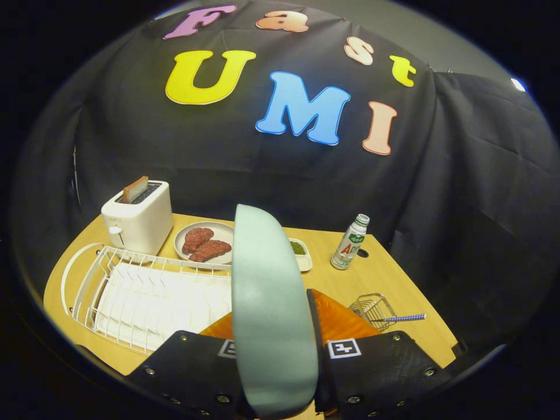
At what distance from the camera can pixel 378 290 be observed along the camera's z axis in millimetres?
460

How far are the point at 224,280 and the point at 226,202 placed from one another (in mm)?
421

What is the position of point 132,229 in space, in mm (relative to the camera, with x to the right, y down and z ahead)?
(-321, 43, 321)

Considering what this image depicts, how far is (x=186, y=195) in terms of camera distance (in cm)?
69.4

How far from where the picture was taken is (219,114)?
59.6cm

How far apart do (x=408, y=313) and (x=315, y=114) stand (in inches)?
33.84

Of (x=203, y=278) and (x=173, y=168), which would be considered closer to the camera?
(x=203, y=278)

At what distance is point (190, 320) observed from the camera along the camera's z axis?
11.10 inches

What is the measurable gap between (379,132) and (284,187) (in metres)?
0.554

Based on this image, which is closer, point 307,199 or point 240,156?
point 240,156

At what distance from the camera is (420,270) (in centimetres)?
74.9

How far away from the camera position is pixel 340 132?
0.733 metres

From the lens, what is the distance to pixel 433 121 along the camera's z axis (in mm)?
699

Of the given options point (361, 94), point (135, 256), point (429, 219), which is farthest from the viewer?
point (429, 219)

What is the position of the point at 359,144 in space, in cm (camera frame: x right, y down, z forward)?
(35.7, -34.6, 77.3)

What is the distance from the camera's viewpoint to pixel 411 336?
0.907ft

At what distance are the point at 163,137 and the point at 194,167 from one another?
19.3 cm

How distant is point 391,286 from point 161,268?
0.660 metres

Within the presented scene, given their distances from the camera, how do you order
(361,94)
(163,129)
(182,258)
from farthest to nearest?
(361,94)
(163,129)
(182,258)

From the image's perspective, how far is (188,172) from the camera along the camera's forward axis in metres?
0.659

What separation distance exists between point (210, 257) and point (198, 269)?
5.4 cm

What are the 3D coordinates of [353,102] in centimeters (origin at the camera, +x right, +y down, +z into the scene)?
(31.2, -54.9, 67.3)

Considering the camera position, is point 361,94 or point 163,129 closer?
point 163,129
